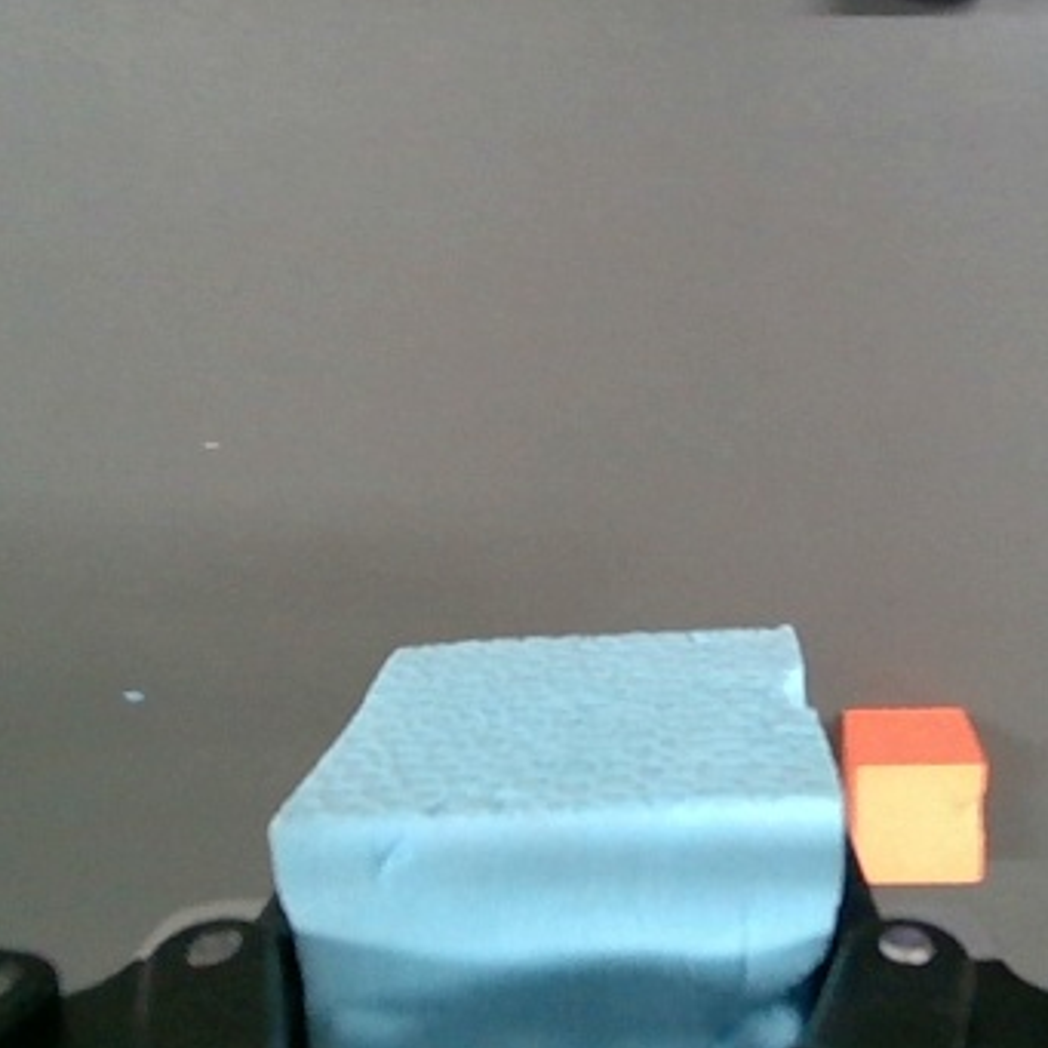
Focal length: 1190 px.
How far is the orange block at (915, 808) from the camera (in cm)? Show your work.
Real span ≈ 8.3 cm
Edges: (915, 708), (915, 883)
Span in pixels = 883 - 708 = 175 px
Depth = focal length * real span / span in pixels = 1190 * 8.3 / 175 = 56.4 cm
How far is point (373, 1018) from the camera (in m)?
0.118
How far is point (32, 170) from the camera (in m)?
0.582
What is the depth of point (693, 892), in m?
0.118
